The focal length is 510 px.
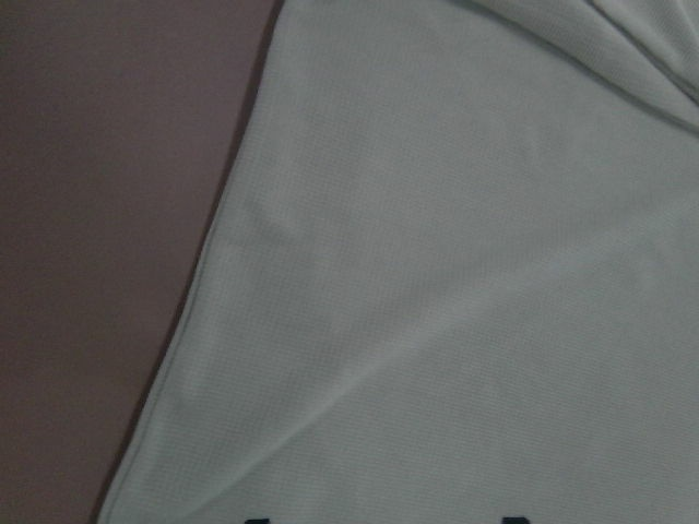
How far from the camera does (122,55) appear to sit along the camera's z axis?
19.9cm

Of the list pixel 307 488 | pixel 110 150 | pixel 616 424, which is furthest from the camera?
pixel 616 424

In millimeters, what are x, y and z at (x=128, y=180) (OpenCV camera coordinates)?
(-87, -33, 200)

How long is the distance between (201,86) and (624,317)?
0.796ft

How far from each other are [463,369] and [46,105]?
20.9 cm

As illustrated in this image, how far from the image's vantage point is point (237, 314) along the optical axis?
213mm

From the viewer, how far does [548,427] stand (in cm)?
25.9

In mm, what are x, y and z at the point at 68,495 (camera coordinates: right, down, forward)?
(-108, 88, 194)

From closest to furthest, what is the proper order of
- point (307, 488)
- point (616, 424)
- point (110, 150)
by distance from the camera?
point (110, 150) → point (307, 488) → point (616, 424)

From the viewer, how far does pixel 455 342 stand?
24.3 centimetres

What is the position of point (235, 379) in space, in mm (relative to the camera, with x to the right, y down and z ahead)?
(-48, 48, 213)

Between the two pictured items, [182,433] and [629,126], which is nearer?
[182,433]

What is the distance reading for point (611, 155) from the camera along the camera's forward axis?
27.4 cm

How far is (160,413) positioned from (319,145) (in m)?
0.130

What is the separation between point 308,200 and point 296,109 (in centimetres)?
3.9

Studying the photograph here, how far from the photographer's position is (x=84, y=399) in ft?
0.641

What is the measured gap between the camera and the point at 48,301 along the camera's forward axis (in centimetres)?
19.1

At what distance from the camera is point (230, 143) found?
0.212m

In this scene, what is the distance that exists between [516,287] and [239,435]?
14.8cm

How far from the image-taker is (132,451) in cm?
20.1

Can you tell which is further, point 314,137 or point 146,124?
point 314,137

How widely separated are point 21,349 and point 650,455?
12.20 inches

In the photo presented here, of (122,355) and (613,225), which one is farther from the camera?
(613,225)
